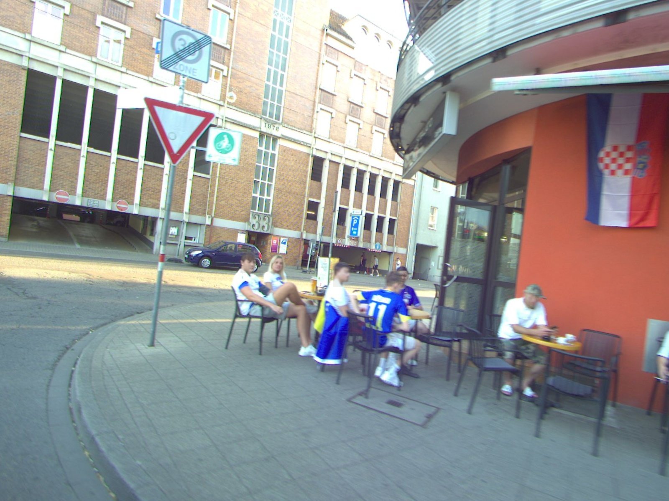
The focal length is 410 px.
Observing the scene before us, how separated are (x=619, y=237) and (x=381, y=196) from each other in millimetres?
34701

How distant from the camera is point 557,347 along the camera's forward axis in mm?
4069

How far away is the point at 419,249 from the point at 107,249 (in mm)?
26386

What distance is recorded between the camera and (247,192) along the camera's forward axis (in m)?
27.1

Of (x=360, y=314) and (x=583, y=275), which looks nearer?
(x=360, y=314)

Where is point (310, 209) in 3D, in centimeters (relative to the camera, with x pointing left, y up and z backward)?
(205, 338, -3614)

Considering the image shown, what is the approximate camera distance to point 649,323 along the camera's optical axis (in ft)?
15.1

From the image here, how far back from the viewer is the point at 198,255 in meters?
21.5

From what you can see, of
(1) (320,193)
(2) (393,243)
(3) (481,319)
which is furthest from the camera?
(2) (393,243)

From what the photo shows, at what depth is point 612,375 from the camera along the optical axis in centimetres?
466

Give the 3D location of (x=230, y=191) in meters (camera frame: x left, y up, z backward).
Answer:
(6.47, 3.52, -26.46)

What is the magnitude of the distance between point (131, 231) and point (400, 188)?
21116mm

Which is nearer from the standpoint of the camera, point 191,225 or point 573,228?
point 573,228

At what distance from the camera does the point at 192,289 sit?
11881 mm

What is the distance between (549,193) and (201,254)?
61.5 ft

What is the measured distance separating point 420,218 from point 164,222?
68.9 feet

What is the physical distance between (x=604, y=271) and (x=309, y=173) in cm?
2564

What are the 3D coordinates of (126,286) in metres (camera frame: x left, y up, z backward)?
(5.22, -0.88, -10.79)

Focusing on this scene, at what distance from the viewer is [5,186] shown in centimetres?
2033

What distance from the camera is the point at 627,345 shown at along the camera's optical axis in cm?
469

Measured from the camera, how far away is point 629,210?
470 cm

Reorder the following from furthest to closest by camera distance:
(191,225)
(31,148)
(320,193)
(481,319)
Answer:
(320,193) → (191,225) → (31,148) → (481,319)

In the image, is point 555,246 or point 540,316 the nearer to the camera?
point 540,316
